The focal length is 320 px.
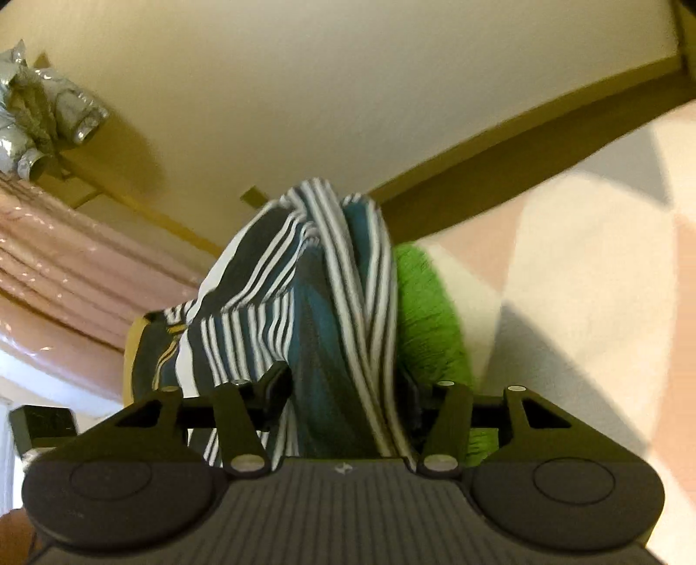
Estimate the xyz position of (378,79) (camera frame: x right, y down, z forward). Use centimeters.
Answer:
(11.7, -70.9, 88.8)

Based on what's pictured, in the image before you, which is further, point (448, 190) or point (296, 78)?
point (448, 190)

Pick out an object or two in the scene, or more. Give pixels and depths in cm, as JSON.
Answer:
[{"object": "pale pink-and-white bedcover", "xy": [566, 270], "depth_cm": 18.8}]

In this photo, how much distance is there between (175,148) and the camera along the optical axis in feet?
3.21

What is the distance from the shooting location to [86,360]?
0.63 meters

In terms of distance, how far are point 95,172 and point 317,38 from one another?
0.87 metres

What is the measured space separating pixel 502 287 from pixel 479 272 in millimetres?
24

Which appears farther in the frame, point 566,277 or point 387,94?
point 387,94

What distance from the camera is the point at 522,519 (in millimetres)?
39

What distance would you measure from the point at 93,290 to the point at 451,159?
129.8 cm

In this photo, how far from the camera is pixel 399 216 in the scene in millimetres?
1275

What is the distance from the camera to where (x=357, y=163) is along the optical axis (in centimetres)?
116.7

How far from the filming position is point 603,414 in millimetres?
136

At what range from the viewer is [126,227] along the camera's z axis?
35.51 inches

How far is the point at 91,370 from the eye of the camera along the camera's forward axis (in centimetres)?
64.4

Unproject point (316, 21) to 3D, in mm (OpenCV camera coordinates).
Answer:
(-79, -810, 702)

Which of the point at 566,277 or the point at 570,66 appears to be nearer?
the point at 566,277

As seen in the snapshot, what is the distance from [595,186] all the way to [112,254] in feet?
3.36
